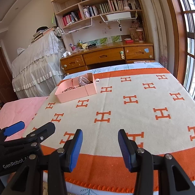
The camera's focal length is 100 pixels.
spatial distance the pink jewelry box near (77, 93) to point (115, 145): 0.260 metres
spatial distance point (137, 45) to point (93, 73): 0.685 metres
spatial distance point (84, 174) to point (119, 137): 0.136 metres
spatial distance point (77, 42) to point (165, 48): 1.369 metres
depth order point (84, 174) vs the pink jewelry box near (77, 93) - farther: The pink jewelry box near (77, 93)
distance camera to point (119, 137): 0.107 metres
